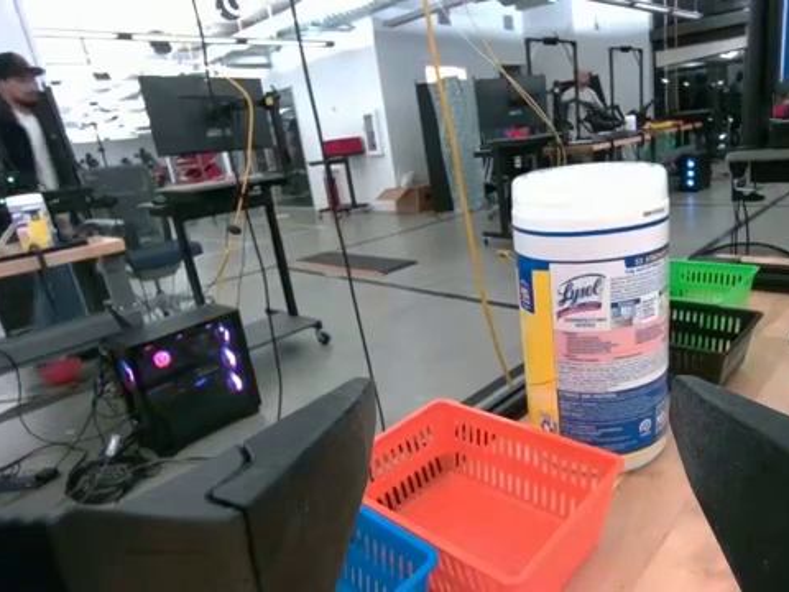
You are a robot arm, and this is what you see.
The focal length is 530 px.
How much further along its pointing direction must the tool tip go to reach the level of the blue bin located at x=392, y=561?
Around 0.112 metres forward.
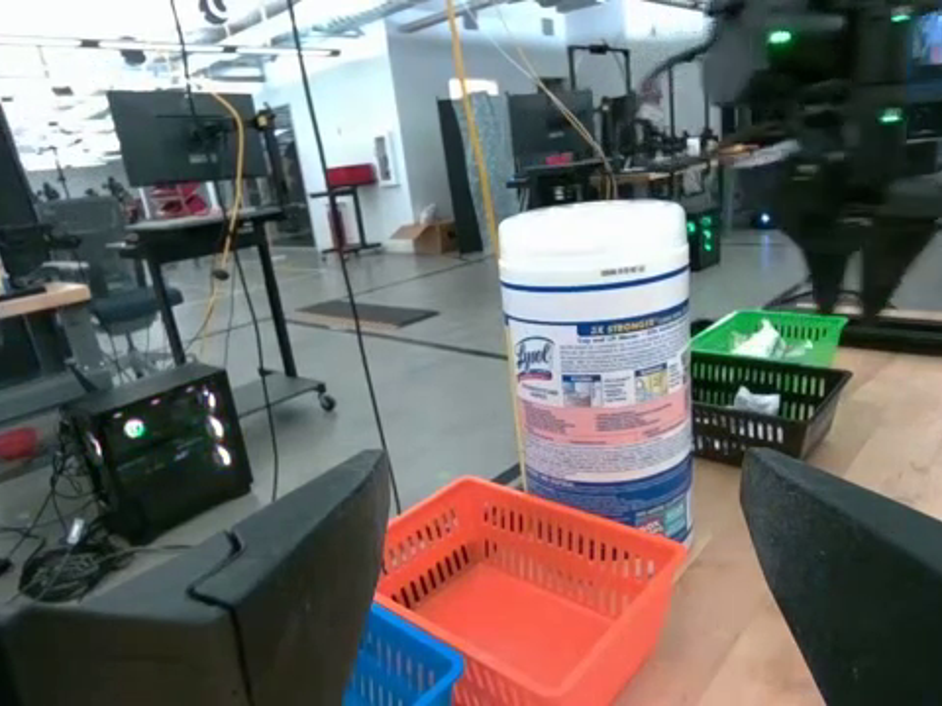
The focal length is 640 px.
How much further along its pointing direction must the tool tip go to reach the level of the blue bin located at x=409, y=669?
Around 0.113 metres forward.
